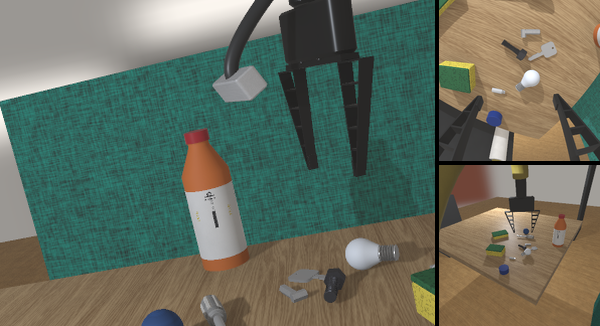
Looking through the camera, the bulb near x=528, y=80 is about 196 millimetres away.
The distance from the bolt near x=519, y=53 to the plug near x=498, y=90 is 100 millimetres.
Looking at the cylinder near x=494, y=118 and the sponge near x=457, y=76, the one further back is the cylinder.
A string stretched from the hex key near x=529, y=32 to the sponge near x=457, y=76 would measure 165 millimetres.
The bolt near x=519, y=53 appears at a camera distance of 190 millimetres.
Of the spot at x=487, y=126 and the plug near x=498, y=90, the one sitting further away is the spot at x=487, y=126.
